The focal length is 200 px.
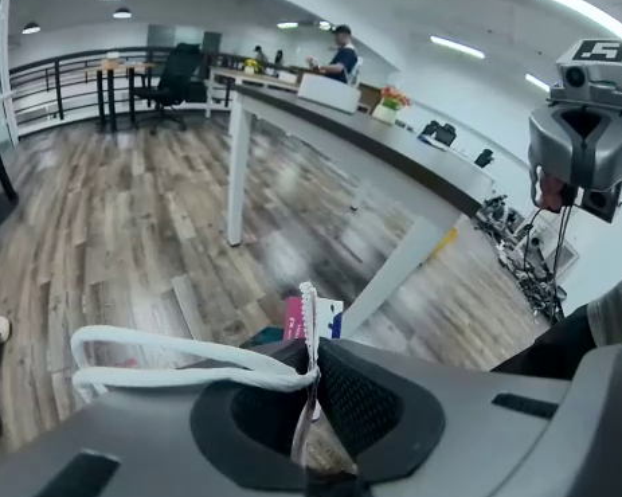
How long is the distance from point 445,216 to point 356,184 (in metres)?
2.08

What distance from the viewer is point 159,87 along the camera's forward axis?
1.79m

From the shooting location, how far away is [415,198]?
308 mm

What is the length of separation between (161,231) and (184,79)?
2.24 m

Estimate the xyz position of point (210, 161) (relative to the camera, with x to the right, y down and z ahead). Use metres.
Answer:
(-0.940, -0.803, 1.679)

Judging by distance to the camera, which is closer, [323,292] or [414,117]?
[323,292]

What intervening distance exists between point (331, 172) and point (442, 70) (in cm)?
546.1

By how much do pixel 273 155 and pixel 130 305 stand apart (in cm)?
200.5

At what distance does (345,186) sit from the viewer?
2094 mm

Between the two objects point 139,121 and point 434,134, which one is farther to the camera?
point 434,134

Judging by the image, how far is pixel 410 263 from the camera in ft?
1.19

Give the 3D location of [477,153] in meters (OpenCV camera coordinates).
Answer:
(4.507, -2.501, 4.255)

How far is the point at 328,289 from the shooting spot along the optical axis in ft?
3.58

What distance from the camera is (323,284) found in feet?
3.62

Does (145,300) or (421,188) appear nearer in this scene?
(421,188)

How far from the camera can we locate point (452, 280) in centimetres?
150.5

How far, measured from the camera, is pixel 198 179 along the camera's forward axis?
1.43m

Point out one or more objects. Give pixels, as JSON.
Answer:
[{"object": "white looped paper strip", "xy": [136, 339]}]
